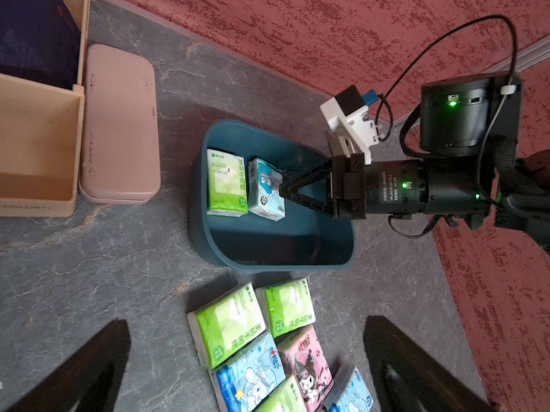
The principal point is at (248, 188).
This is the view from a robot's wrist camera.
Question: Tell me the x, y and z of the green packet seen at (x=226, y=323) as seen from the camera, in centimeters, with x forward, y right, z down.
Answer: 25.4, -2.1, 12.9

